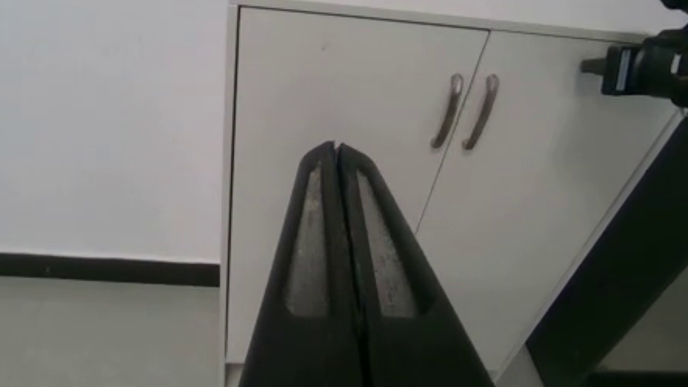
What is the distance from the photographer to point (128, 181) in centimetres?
87.7

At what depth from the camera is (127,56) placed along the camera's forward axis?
726 mm

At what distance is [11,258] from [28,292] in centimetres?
7.9

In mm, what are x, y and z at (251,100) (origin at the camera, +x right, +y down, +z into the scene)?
(-90, -91, 488)

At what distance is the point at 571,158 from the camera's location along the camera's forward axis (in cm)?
60.2

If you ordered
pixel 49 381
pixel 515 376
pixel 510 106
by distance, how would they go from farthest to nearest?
1. pixel 515 376
2. pixel 49 381
3. pixel 510 106

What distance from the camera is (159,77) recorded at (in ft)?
2.470

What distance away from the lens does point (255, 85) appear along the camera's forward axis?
47.8 cm

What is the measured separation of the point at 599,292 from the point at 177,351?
76.1 centimetres

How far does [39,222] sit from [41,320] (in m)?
0.196

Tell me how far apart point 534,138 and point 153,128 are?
0.572m

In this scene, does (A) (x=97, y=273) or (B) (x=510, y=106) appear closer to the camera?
(B) (x=510, y=106)

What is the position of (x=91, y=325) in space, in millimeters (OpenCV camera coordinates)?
(-493, 258, 955)

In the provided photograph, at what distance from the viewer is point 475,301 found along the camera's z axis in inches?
30.15

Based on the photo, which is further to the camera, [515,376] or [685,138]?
[515,376]

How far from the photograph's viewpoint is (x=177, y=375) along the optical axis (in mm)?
923

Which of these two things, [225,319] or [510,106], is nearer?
[510,106]

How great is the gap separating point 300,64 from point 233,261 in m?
0.282

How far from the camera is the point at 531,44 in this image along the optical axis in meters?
0.498

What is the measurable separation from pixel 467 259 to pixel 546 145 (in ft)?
0.631

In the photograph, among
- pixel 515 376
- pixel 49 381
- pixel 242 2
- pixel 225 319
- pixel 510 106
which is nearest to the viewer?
pixel 242 2

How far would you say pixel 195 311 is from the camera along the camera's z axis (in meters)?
1.022

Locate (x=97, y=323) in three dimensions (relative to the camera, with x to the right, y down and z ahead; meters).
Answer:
(-0.483, 0.256, 0.960)
